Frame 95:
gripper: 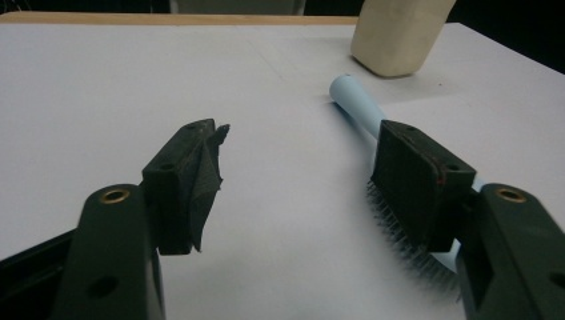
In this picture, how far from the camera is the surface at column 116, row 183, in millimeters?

188

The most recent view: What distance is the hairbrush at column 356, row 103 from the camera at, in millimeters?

267

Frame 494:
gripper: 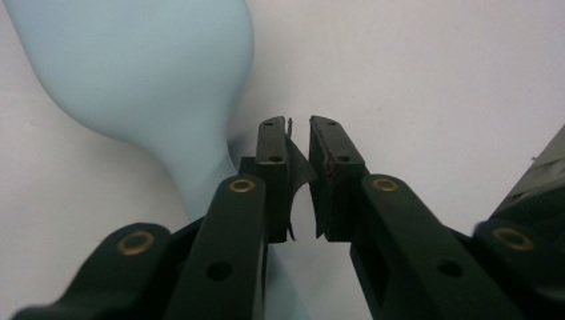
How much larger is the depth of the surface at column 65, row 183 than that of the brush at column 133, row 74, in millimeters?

31

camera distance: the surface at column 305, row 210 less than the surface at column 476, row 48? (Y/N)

Y

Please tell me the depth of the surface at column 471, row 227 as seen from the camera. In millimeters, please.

131

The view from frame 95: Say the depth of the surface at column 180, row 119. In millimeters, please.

245

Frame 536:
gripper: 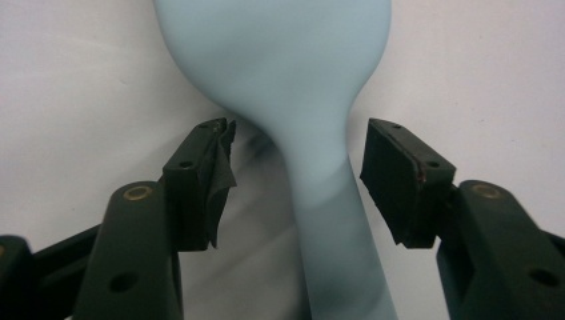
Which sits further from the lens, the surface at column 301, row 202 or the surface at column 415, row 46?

surface at column 415, row 46

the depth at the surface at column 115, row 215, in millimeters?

61

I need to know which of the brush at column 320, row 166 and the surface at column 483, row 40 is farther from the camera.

surface at column 483, row 40

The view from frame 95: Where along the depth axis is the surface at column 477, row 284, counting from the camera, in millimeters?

68

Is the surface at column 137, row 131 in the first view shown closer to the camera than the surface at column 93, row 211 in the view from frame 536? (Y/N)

N

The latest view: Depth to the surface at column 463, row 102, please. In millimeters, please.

126

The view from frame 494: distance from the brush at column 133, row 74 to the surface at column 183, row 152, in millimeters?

27

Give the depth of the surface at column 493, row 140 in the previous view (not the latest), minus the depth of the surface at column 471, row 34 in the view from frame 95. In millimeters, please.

-466

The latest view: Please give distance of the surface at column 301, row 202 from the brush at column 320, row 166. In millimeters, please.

12

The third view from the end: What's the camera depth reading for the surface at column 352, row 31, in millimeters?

487

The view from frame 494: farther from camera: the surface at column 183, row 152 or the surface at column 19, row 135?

surface at column 19, row 135

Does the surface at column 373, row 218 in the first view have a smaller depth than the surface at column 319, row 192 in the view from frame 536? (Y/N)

N

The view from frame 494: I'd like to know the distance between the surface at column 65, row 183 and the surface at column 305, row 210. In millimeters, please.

99

